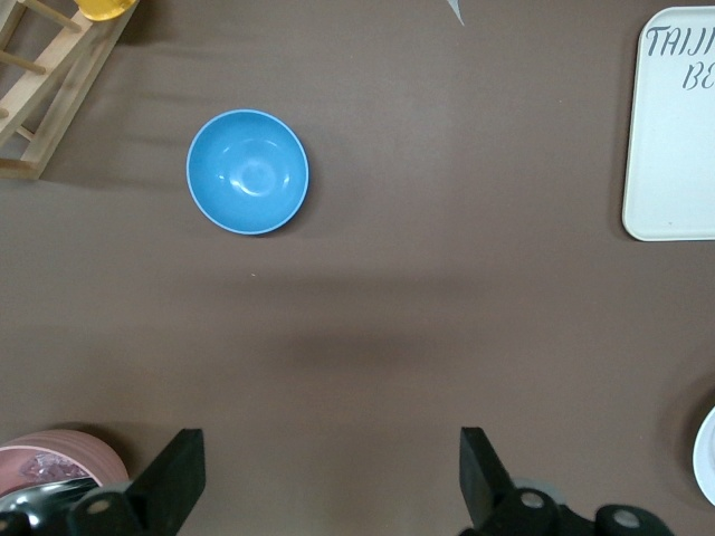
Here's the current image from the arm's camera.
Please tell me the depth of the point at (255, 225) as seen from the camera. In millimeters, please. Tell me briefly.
The distance from the camera to the point at (255, 225) is 506mm.
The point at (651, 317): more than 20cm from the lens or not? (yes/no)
Yes
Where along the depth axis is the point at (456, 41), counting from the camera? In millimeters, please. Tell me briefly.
The point at (456, 41) is at a depth of 499mm.
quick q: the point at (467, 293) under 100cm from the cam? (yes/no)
Yes
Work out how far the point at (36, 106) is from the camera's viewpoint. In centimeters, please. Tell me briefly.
The estimated depth of the point at (36, 106) from the camera is 50.8cm.
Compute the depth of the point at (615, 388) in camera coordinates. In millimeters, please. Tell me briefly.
The distance from the camera to the point at (615, 388) is 581mm.
